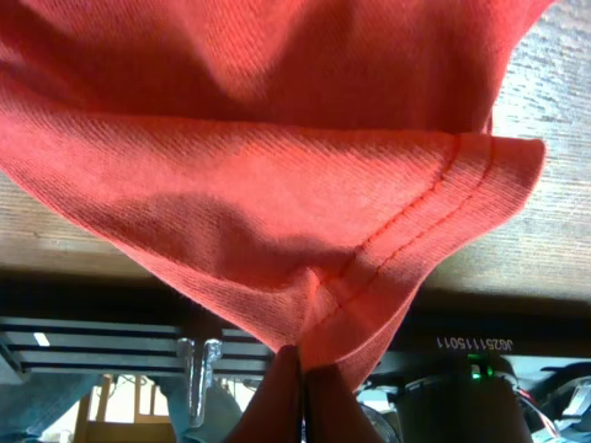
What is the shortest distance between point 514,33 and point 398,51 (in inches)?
1.19

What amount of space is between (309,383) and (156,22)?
0.093 metres

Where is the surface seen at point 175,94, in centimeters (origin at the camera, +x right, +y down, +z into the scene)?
(-3.3, -3.6, 11.2)

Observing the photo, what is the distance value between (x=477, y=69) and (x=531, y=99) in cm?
3.1

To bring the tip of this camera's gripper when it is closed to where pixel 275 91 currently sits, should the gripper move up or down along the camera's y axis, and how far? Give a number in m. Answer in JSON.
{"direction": "up", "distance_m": 0.071}

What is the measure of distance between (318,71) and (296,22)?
1.4 centimetres

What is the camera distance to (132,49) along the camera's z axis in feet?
0.343

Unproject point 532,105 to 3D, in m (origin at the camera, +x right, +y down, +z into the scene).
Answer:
(0.076, -0.037, 0.126)

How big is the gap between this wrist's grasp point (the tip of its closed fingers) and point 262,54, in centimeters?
8.0

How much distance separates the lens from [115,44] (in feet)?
0.340

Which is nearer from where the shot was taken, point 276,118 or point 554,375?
point 276,118

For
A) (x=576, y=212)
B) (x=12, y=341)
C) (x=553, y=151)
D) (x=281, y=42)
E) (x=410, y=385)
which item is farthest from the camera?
(x=410, y=385)

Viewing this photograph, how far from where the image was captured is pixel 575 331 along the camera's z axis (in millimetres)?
226

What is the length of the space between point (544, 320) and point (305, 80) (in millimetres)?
208

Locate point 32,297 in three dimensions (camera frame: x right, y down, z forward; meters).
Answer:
(-0.119, 0.034, 0.181)

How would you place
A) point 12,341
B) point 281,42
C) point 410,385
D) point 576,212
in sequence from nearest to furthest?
point 281,42, point 576,212, point 12,341, point 410,385

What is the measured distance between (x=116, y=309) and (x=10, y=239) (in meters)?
0.052

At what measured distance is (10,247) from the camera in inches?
6.60

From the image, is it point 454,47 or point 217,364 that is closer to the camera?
point 454,47

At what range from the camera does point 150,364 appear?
0.689 ft

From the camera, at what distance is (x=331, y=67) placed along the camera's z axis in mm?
109

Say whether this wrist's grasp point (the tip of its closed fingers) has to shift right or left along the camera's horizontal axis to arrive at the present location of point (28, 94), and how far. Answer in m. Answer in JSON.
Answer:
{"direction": "left", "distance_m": 0.070}

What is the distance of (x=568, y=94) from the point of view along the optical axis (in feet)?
0.405

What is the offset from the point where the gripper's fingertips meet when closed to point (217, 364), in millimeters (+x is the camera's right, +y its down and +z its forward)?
(-43, 42, 119)

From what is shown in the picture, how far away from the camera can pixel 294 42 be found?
0.105 m

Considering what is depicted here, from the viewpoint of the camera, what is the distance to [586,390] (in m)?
0.237

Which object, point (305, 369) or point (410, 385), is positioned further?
point (410, 385)
